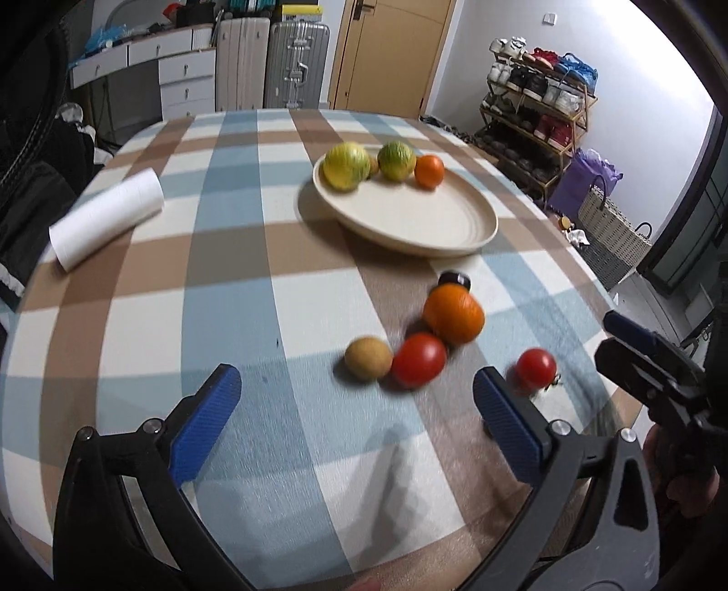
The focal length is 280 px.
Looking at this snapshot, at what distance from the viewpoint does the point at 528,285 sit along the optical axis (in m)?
0.249

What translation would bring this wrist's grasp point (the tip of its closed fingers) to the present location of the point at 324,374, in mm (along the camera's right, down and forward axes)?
(-19, 18, 26)

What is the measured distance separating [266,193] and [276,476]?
0.250m

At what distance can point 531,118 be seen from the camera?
46.90 inches

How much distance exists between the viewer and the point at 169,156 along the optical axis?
30.4cm

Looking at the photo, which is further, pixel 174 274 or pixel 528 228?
pixel 528 228

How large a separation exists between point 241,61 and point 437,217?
163.0cm

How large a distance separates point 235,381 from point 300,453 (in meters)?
0.055

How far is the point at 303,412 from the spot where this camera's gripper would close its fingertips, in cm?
4.6

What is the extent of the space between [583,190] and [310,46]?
5.435ft

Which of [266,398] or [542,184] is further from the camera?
[542,184]

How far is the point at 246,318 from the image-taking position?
0.170m

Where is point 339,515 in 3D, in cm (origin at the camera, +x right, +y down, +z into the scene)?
(-0.9, 11.6, 10.4)

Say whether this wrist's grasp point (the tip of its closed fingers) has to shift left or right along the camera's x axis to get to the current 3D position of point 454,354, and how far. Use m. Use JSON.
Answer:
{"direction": "right", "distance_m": 0.068}

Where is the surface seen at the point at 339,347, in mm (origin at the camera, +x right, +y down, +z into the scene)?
(-11, 39, 170)

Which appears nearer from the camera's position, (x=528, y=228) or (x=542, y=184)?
(x=528, y=228)

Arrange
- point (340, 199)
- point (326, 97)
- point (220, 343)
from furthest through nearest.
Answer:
point (326, 97) > point (340, 199) > point (220, 343)

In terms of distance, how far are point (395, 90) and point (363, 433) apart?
2.634m

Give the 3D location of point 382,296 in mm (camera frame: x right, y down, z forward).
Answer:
(19, 8, 204)

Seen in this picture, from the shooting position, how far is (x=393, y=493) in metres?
0.115

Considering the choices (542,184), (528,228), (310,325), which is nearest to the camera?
(310,325)

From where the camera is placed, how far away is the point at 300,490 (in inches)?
4.34

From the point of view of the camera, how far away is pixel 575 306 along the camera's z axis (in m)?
0.245

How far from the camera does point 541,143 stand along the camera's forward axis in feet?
3.729

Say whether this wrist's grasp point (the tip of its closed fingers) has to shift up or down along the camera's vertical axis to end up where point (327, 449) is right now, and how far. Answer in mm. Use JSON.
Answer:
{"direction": "down", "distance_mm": 52}

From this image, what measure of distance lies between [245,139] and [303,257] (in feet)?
0.906

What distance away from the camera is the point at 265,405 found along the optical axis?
137 millimetres
